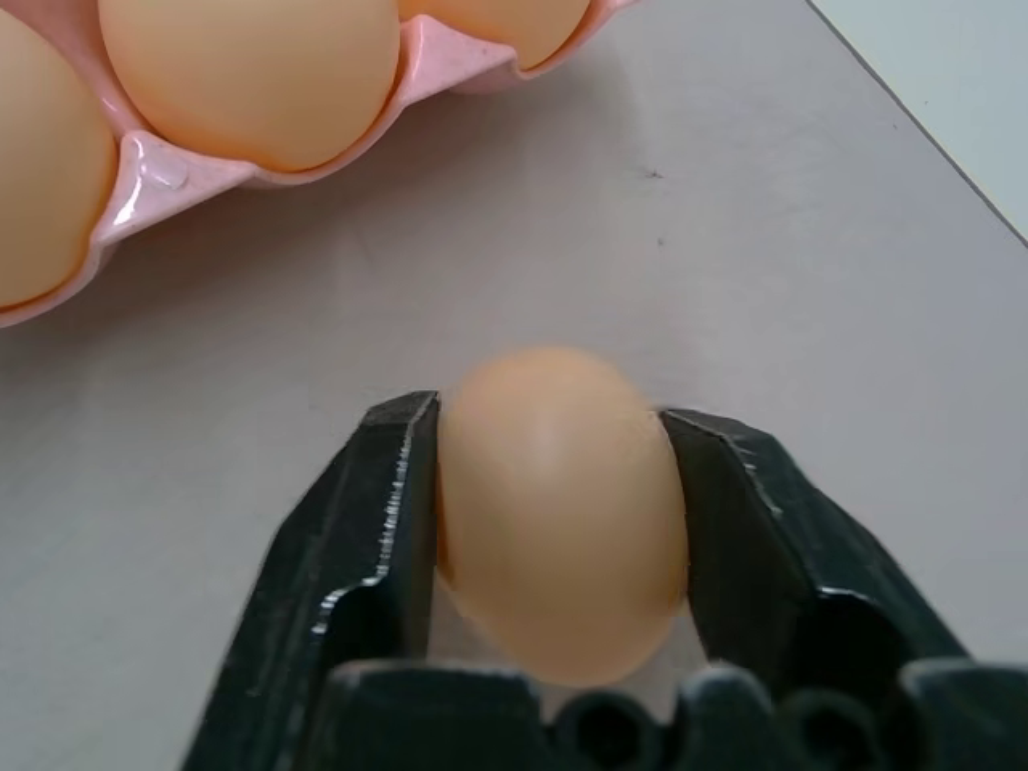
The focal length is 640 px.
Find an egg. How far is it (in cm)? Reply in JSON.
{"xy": [566, 554], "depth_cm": 7.8}
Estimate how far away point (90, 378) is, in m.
0.103
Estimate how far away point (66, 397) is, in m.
0.102
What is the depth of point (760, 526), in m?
0.067
